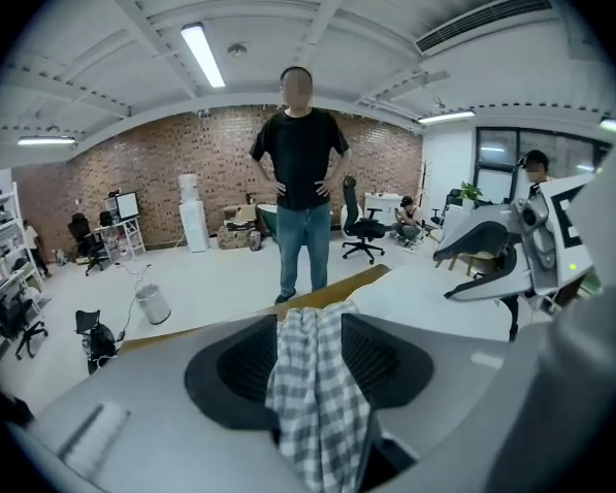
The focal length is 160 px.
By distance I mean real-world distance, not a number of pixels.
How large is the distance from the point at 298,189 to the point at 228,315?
1.221 metres

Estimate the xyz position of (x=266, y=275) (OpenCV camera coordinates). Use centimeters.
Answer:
(-49.7, 35.7, 184.4)

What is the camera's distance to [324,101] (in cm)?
231.4

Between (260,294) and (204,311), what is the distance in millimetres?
568

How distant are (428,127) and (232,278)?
223.32 inches

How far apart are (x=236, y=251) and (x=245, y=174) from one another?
134.2 centimetres

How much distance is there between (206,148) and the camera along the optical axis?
2115 mm

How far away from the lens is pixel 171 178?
2.087 meters

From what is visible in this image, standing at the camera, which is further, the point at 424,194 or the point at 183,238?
the point at 424,194

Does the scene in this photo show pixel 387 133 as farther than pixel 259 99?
Yes

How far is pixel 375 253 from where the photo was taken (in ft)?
7.890

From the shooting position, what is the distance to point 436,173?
309.7cm

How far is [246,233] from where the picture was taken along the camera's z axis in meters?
2.468

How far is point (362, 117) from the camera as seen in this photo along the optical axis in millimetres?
2697

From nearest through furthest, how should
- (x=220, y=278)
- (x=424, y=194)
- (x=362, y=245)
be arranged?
(x=220, y=278) < (x=362, y=245) < (x=424, y=194)

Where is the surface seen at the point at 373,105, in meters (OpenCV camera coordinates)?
(1.413, -3.045, 2.511)

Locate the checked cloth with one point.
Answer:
(318,395)

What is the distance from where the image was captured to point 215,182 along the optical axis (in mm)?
2371
